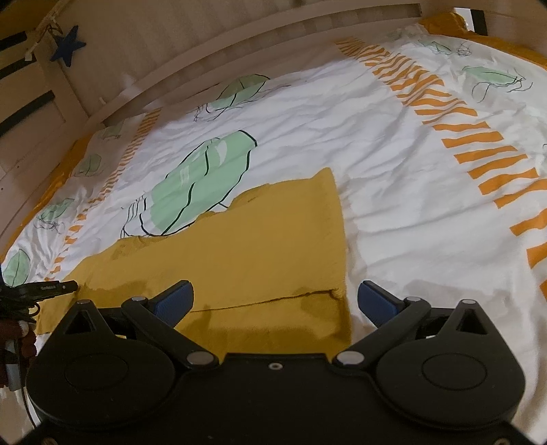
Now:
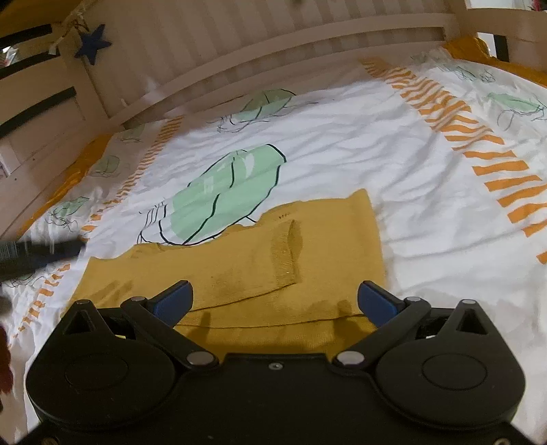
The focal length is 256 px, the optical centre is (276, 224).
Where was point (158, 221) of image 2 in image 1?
[139, 215]
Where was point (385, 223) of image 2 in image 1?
[349, 200]
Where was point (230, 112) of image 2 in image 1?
[206, 101]
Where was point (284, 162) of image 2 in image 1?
[255, 146]
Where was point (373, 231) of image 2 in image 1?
[335, 208]
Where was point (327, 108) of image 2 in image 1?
[299, 90]
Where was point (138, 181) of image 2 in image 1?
[120, 177]
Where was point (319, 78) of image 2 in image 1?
[293, 60]
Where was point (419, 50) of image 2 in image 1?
[395, 27]
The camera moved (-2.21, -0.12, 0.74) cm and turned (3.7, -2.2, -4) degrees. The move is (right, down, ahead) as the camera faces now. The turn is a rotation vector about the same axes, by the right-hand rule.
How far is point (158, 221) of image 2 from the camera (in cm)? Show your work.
Same point in image 1: (139, 215)
Lens distortion: too large to triangulate
Estimated depth ≈ 40.4 cm
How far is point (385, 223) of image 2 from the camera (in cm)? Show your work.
Same point in image 1: (349, 200)
Lens distortion: too large to triangulate
Estimated depth ≈ 21.9 cm
